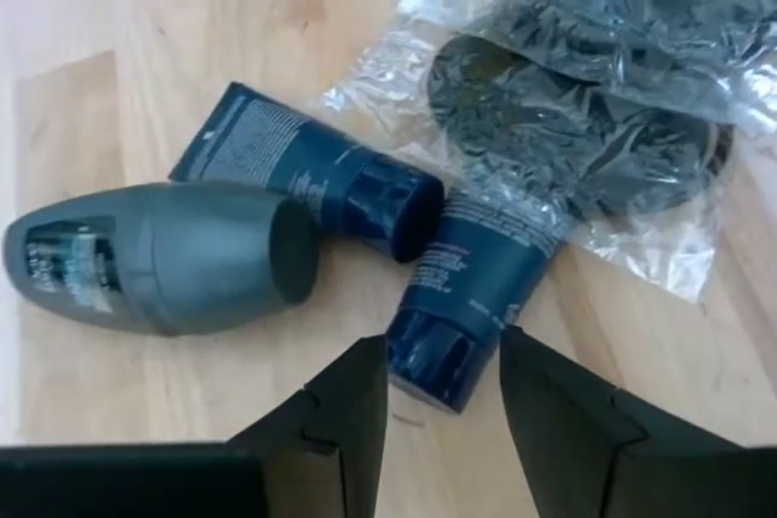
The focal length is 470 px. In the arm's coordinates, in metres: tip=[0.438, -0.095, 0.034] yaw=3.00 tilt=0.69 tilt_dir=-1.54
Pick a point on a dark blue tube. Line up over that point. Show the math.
Dark blue tube: at (472, 294)
Where the gripper would land: (442, 351)
Error right in the image ≈ 0.008 m
Error up in the image ≈ 0.014 m
Image right, in the arm's axes = (cos(yaw), sin(yaw)) = (cos(3.00), sin(3.00)) = (-0.990, 0.141)
Image up, in the arm's axes = (-sin(yaw), cos(yaw)) = (-0.141, -0.990)
Move = error right * image right + error up * image up = 0.008 * (-0.990, 0.141) + 0.014 * (-0.141, -0.990) = (-0.010, -0.013) m
Goal = tip + move = (0.438, -0.095) + (-0.010, -0.013) = (0.428, -0.108) m
Length of the move = sqrt((-0.010)^2 + (-0.013)^2) = 0.016 m
Lined up before moving (within 0.02 m)? 0.016 < 0.02, so yes
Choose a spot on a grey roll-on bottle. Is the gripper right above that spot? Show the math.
Grey roll-on bottle: at (156, 256)
Where the gripper would land: (442, 351)
Error right in the image ≈ -0.073 m
Error up in the image ≈ 0.023 m
Image right, in the arm's axes = (cos(yaw), sin(yaw)) = (cos(3.00), sin(3.00)) = (-0.990, 0.141)
Image up, in the arm's axes = (-sin(yaw), cos(yaw)) = (-0.141, -0.990)
Move = error right * image right + error up * image up = -0.073 * (-0.990, 0.141) + 0.023 * (-0.141, -0.990) = (0.069, -0.033) m
Goal = tip + move = (0.438, -0.095) + (0.069, -0.033) = (0.507, -0.128) m
Length of the move = sqrt(0.069^2 + (-0.033)^2) = 0.076 m
Lined up (within 0.02 m)? 0.076 >= 0.02, so no
